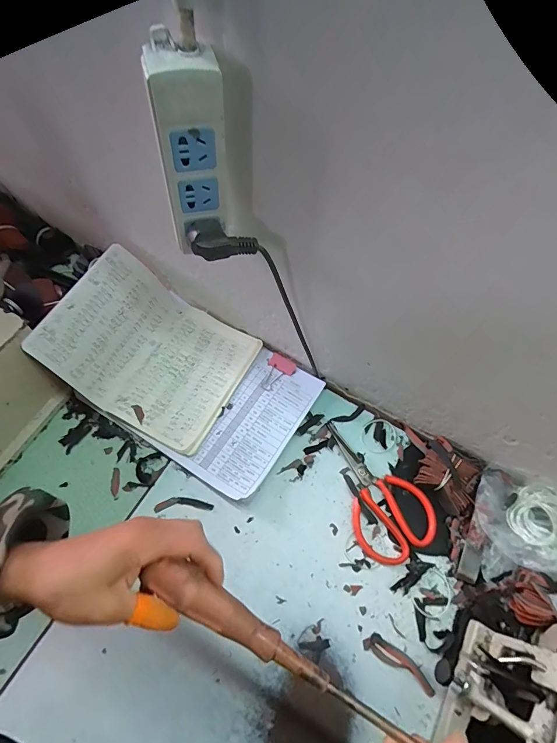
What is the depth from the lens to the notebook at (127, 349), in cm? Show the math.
Opposite edges: (65, 295), (226, 405)
Actual size across the line of sight ≈ 26.8 cm
Size in the image = sqrt((226 - 65)^2 + (405 - 295)^2) = 195 px
Focal length ≈ 390 px
Distance = focal length * actual size / size in the image = 390 * 26.8 / 195 = 53.6 cm
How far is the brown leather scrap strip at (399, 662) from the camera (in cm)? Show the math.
Opposite edges: (363, 639), (434, 692)
Actual size across the line of sight ≈ 10.1 cm
Size in the image = sqrt((434 - 363)^2 + (692 - 639)^2) = 89 px
Distance = focal length * actual size / size in the image = 390 * 10.1 / 89 = 44.3 cm
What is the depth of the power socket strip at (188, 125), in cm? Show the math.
Opposite edges: (148, 41), (190, 253)
Actual size across the line of sight ≈ 17.7 cm
Size in the image = sqrt((190 - 148)^2 + (253 - 41)^2) = 216 px
Distance = focal length * actual size / size in the image = 390 * 17.7 / 216 = 32.0 cm
